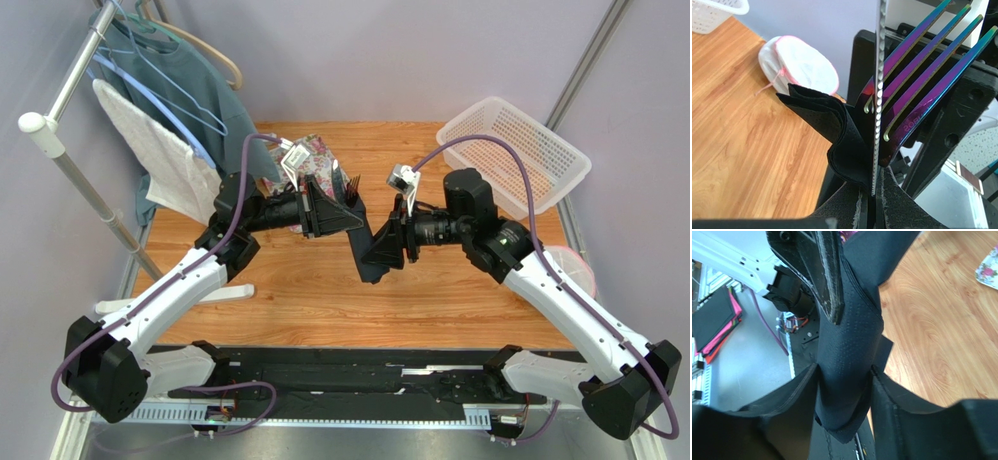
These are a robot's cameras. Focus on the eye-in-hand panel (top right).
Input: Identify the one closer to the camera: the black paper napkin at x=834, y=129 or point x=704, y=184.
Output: the black paper napkin at x=834, y=129
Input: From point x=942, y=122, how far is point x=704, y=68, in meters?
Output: approximately 0.512 m
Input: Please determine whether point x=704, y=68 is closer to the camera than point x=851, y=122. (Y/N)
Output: N
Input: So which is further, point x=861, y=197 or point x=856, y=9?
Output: point x=856, y=9
